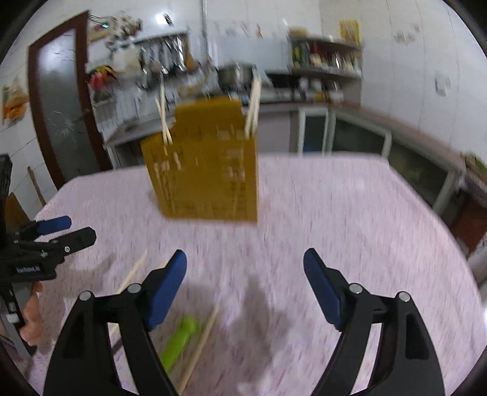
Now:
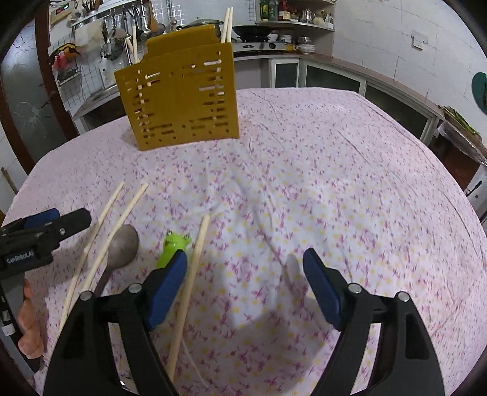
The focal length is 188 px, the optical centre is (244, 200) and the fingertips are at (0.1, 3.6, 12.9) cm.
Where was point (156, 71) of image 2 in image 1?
[182, 152]
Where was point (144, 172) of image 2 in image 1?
[166, 245]
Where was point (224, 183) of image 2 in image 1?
[236, 275]
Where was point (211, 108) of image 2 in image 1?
[233, 194]
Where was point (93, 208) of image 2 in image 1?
[118, 268]
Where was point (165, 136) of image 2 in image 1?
[188, 210]
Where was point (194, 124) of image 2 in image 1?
[215, 205]
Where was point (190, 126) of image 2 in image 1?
[211, 206]
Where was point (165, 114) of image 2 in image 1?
[189, 192]
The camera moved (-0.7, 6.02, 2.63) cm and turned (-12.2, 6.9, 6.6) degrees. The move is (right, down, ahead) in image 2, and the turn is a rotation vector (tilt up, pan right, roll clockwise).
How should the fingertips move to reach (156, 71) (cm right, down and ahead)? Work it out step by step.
Match in image 1: (182, 152)
Lens distortion: too large to triangulate
Depth by eye ≈ 16.5 cm
Right of the camera ≈ -10.3 cm
Down from the camera ≈ -15.1 cm
Offset = (right, down, depth) - fingertips = (-10.3, -15.1, 16.5) - (0.1, 3.6, 12.9) = (-10.4, -18.7, 3.6) cm
If I closed now, would that point be between the fingertips? no
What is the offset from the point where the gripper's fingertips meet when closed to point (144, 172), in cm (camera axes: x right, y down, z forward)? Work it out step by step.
Match in image 1: (166, 245)
Lens distortion: too large to triangulate
Depth by eye ≈ 20.9 cm
Right of the camera ≈ -12.5 cm
Down from the camera ≈ -3.5 cm
Offset = (right, down, depth) - fingertips = (-12.5, -3.5, 20.9) - (0.1, 3.6, 12.9) = (-12.6, -7.1, 8.0) cm
If I closed now, would that point be between the fingertips? no
